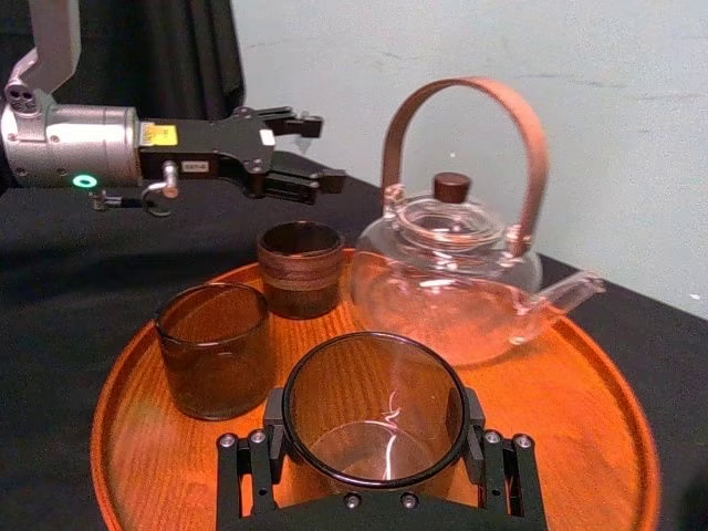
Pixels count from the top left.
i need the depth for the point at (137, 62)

88.9 cm

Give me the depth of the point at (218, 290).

29.6 cm

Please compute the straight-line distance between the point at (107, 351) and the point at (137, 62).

79.6 cm

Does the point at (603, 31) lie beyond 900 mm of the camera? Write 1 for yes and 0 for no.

0

